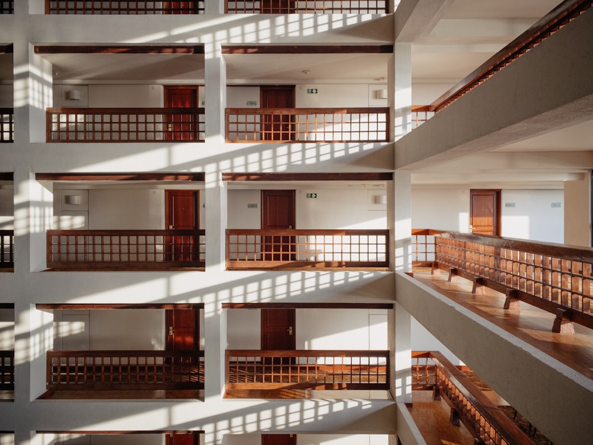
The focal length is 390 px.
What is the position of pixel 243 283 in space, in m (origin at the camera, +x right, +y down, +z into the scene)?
(-0.91, 1.05, 6.61)

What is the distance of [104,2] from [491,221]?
10149mm

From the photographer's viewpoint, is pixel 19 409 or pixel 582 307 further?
pixel 19 409

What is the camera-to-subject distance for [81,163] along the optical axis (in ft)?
21.5

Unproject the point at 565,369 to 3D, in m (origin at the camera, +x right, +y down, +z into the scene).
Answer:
(1.72, 0.94, 2.47)

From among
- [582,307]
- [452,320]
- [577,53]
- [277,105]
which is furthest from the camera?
[277,105]

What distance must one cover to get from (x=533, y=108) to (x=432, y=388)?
5.79 meters

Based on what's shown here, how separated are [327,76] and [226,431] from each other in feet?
23.0

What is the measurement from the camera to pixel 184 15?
648 cm

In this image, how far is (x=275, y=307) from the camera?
6.75 m

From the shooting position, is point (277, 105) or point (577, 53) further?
point (277, 105)

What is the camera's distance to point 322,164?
6676 mm

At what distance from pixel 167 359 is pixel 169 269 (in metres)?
2.83

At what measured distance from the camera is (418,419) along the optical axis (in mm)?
6102

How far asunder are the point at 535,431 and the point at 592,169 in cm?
460

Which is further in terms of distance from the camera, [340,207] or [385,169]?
[340,207]

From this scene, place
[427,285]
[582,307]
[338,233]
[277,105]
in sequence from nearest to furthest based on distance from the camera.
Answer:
[582,307], [427,285], [338,233], [277,105]

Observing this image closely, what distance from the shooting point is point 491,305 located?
4551 mm

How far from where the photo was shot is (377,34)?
6.46 metres

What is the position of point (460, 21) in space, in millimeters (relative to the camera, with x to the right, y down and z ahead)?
(2654, -3259, 6250)

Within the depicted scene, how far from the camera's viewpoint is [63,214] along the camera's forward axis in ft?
28.4

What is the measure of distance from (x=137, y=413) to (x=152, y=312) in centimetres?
263

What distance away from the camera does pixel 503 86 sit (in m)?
3.03
